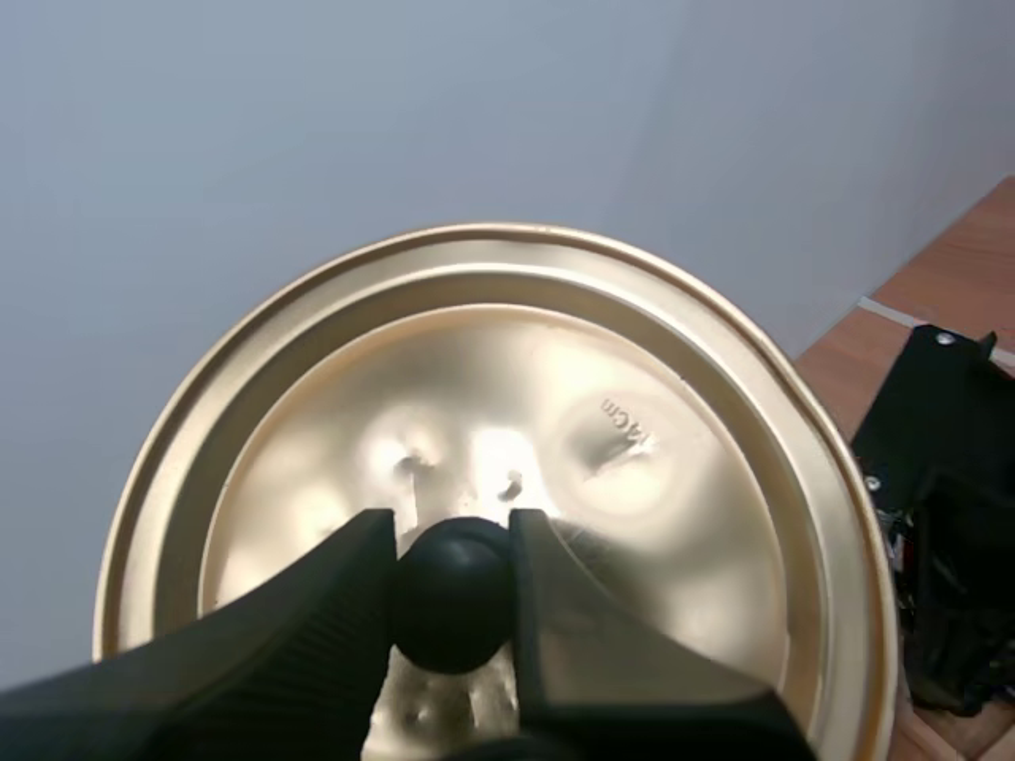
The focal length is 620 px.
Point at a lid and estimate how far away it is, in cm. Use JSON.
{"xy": [484, 371], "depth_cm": 14.4}
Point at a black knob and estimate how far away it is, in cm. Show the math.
Pixel: (452, 603)
Edge pixels: (452, 519), (452, 673)
Size in the image = 673 - 519 = 154 px
Actual size: about 2.7 cm
Depth = focal length * actual size / size in the image = 620 * 2.7 / 154 = 10.9 cm
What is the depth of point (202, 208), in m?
0.301
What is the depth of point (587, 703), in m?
0.051
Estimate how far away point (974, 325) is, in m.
0.555
